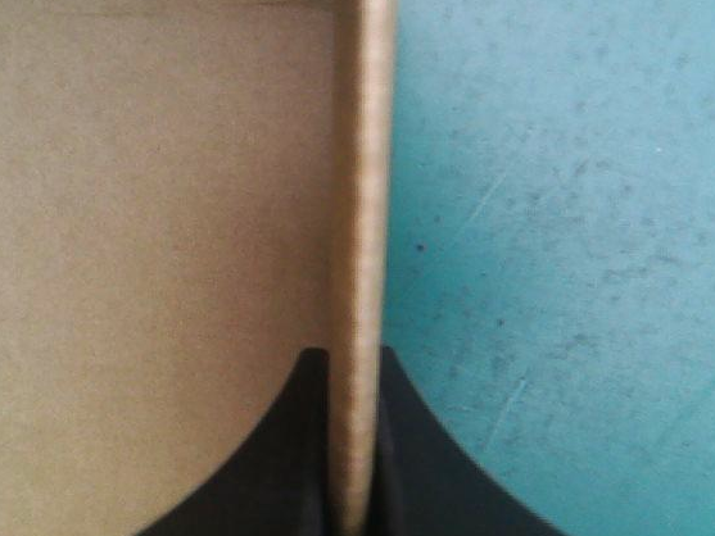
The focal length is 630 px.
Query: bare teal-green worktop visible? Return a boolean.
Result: True
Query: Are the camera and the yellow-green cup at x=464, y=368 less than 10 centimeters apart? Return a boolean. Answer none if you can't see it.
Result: none
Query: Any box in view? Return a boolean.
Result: True
